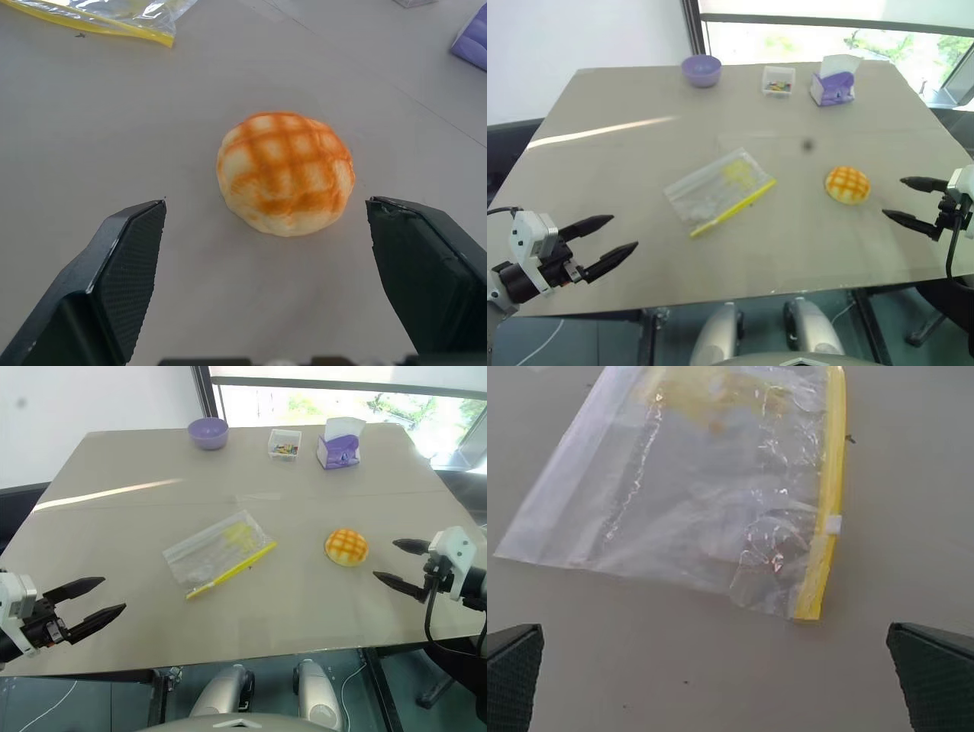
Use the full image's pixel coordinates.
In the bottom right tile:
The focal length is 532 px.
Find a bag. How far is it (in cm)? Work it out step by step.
Location: (698, 464)
Endpoints: (567, 431), (843, 488)
Size in the image = sqrt((843 - 567)^2 + (488 - 431)^2) = 282 px
Actual size: about 14.3 cm
Depth = focal length * actual size / size in the image = 532 * 14.3 / 282 = 27.0 cm
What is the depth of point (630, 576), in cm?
21.6
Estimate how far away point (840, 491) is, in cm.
24.8
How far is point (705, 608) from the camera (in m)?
0.206
